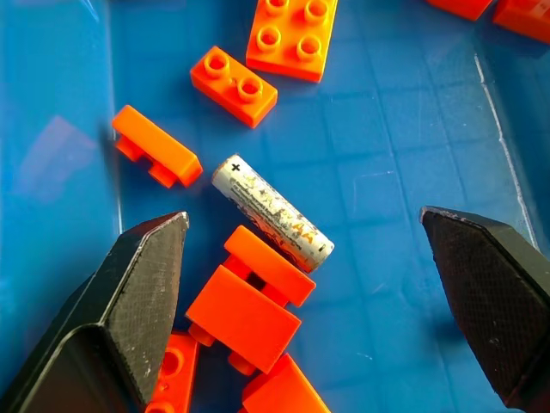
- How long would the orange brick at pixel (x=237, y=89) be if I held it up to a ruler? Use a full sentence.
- The maximum extent of the orange brick at pixel (x=237, y=89) is roughly 31 mm.
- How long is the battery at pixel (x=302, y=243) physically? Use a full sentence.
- The estimated length of the battery at pixel (x=302, y=243) is 46 mm.
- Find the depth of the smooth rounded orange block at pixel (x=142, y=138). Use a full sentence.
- From the viewpoint of this photo, the smooth rounded orange block at pixel (x=142, y=138) is 113 mm away.
